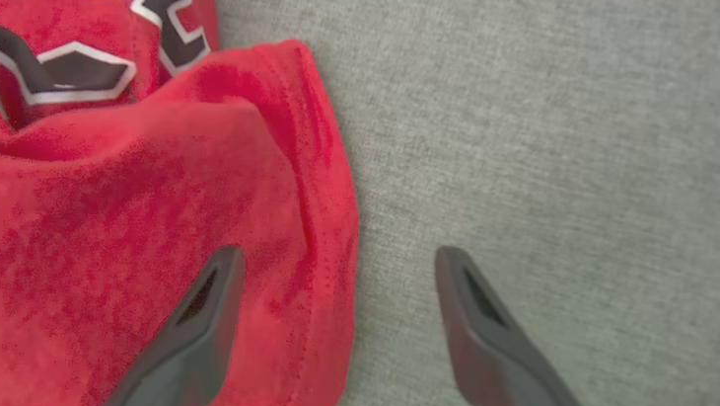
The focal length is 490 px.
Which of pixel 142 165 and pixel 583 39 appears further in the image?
pixel 583 39

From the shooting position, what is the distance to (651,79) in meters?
0.141

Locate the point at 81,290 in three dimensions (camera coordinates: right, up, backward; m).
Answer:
(-0.057, -0.018, -0.093)

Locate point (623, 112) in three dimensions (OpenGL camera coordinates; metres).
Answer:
(0.074, 0.025, -0.140)

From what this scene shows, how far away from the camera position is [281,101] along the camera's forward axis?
0.437 feet

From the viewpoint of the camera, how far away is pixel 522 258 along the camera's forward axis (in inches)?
5.40

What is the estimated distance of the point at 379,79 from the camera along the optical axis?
0.499 ft

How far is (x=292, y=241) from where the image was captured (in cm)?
12.9

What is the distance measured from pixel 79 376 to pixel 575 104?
14.4cm

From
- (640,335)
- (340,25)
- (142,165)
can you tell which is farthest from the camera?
(340,25)

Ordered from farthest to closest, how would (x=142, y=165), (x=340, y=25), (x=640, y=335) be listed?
(x=340, y=25)
(x=640, y=335)
(x=142, y=165)

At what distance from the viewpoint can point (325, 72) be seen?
0.155 m

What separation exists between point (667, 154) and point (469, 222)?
0.185 ft

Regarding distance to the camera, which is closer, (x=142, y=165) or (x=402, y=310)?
(x=142, y=165)

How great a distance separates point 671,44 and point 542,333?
0.090m

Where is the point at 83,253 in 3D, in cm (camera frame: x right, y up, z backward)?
(-5.6, -1.0, -9.3)

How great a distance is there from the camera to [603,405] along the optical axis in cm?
12.9

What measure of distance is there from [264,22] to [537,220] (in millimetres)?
107

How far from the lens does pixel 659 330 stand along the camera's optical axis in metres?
0.130

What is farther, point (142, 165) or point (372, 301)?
point (372, 301)

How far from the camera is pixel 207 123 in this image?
10.7cm

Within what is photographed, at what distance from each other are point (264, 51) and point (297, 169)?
34 mm

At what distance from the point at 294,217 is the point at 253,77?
3.9cm
